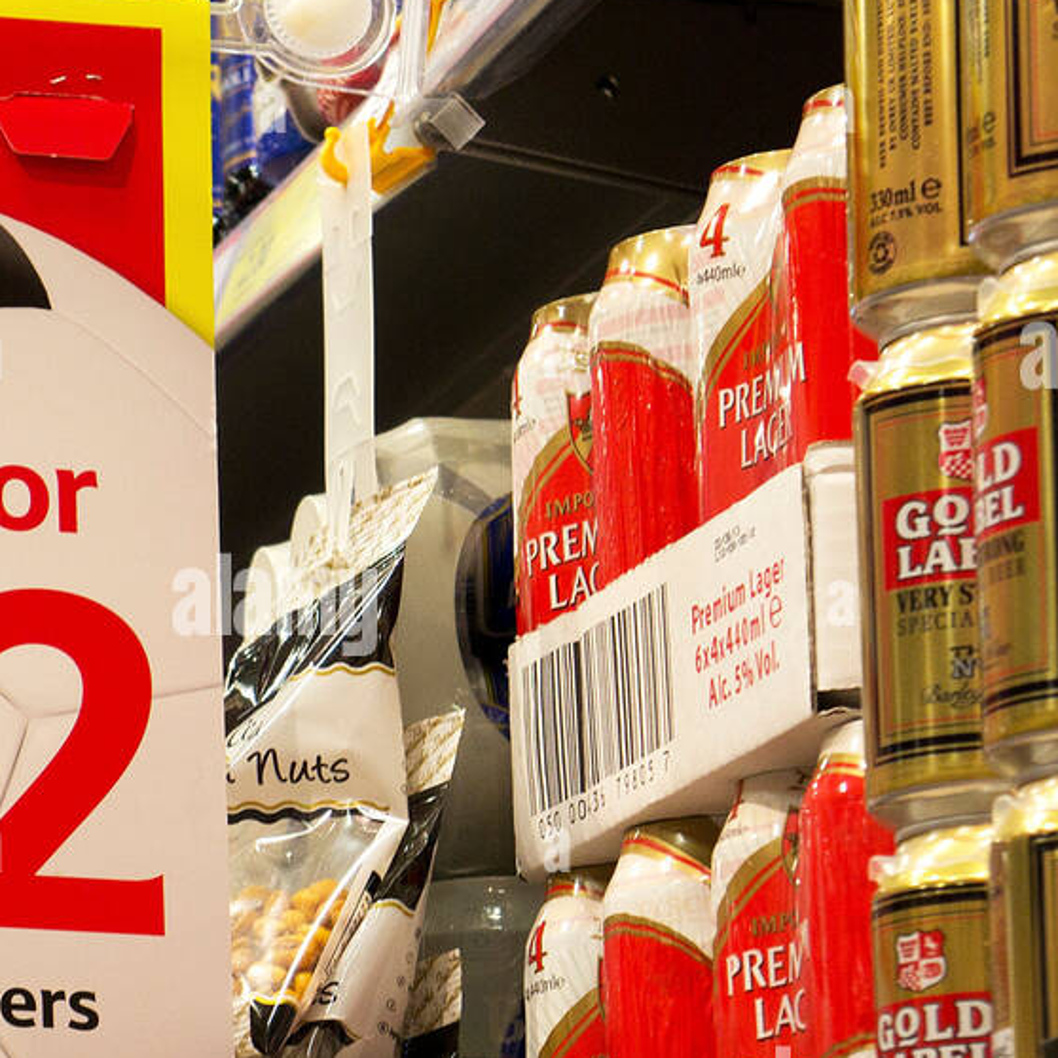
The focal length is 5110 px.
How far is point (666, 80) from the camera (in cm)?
186.3
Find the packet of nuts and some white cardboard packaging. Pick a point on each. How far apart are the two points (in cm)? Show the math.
Packet of nuts: pixel (313, 763), depth ≈ 177.5 cm
White cardboard packaging: pixel (693, 672), depth ≈ 158.0 cm
Gap across the image ≈ 12.0 cm
Depth gap = 177.5 - 158.0 = 19.5 cm
Distance = sqrt(gap across the image^2 + depth gap^2) = sqrt(12.0^2 + 19.5^2) = 22.9 cm
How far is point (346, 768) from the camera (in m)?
1.77
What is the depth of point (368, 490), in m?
1.89
